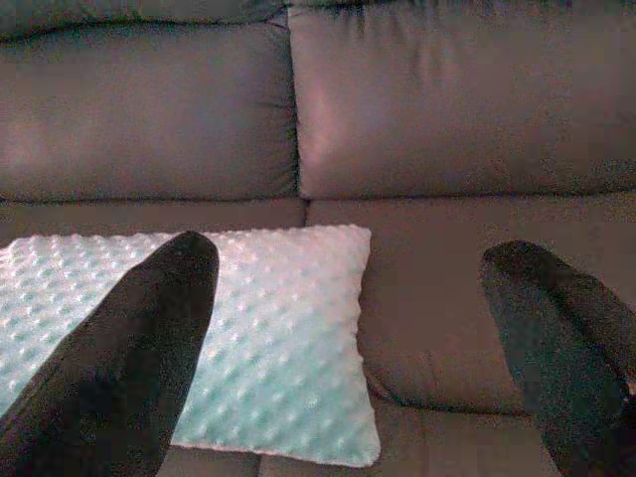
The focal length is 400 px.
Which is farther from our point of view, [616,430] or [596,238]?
[596,238]

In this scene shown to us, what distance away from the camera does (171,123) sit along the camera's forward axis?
592mm

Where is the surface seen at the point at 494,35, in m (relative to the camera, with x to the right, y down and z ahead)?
(0.230, -0.262, 0.518)

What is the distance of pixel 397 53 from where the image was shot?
0.535 metres

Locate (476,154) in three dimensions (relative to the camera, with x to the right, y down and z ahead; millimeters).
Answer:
(220, -114, 556)

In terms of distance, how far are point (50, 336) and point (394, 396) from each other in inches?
12.56

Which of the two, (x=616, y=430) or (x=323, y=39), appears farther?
(x=323, y=39)

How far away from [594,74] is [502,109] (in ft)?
0.397

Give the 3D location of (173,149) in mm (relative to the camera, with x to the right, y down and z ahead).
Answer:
(-217, -131, 603)

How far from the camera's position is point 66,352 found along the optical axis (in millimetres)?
59

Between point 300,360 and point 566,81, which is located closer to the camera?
point 300,360

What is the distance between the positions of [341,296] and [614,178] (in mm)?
471

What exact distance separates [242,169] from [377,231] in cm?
22.8

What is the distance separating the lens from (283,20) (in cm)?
56.2

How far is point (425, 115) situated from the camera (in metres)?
0.544

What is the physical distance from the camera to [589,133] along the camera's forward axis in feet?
1.765

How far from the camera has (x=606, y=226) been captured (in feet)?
1.734

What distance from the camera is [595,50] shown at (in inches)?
20.17

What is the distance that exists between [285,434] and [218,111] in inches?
17.83

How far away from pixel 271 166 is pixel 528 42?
1.267 ft

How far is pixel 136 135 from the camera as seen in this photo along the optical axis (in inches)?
23.60

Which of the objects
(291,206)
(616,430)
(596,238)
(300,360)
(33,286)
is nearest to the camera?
(616,430)

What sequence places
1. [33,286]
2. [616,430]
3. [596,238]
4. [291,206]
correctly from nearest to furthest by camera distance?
[616,430] < [33,286] < [596,238] < [291,206]
